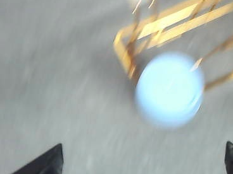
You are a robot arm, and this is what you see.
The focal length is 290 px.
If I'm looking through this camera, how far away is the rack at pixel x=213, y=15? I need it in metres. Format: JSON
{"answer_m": 0.418}
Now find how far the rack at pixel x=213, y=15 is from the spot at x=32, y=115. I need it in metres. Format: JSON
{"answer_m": 0.299}
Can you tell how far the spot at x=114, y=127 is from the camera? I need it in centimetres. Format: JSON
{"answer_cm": 40.6}
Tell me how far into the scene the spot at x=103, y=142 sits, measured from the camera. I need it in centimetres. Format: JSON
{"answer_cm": 40.4}
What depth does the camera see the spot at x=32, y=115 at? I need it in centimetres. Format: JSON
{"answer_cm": 41.6}
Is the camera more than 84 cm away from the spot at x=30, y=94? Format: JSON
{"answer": false}
